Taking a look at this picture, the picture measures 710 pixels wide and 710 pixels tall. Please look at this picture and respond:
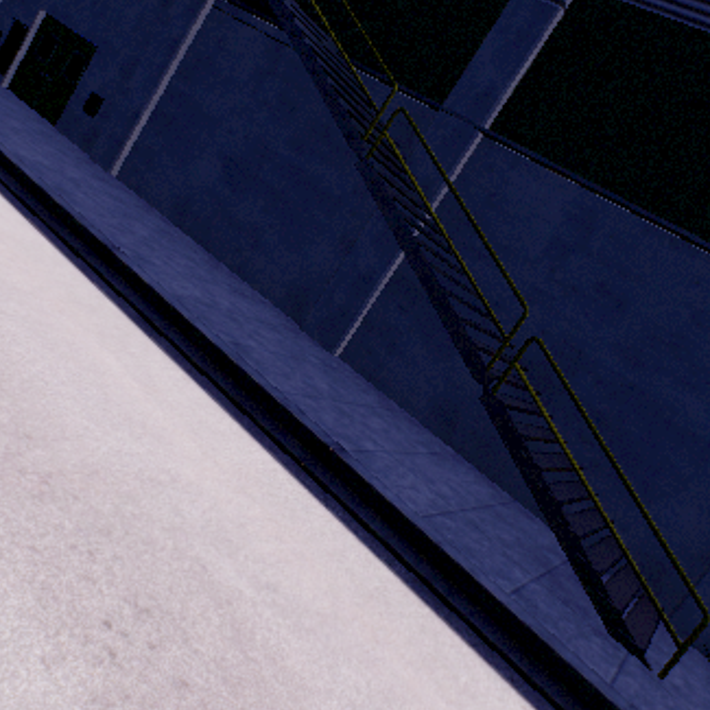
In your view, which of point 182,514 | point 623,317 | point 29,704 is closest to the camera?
point 29,704

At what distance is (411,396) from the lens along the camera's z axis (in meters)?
12.7

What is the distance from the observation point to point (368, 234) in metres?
13.3

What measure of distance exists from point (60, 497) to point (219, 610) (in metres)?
1.34

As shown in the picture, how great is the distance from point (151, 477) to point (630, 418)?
788cm

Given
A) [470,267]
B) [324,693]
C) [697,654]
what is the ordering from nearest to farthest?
[324,693] < [697,654] < [470,267]

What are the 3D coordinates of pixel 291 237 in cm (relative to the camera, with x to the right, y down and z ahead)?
(-131, -244, 1444)

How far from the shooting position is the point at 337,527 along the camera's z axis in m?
7.08

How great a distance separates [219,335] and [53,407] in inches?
162

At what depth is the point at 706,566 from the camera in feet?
33.1

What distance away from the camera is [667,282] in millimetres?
10924

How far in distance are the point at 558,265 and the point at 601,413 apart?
8.47 ft

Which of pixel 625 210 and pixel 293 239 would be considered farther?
pixel 293 239

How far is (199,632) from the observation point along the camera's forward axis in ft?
14.5

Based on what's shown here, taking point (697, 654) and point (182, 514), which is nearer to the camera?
point (182, 514)

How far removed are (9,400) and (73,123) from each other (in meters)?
15.0

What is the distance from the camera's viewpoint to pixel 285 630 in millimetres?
4971

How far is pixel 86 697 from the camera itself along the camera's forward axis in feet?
11.4

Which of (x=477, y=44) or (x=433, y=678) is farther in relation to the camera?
(x=477, y=44)

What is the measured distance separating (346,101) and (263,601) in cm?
932

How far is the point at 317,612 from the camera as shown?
5.43 metres

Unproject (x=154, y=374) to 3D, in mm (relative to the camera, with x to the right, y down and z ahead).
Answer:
(-2251, 219, 7841)

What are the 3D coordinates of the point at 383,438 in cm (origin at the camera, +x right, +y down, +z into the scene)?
(41, 120, 1014)
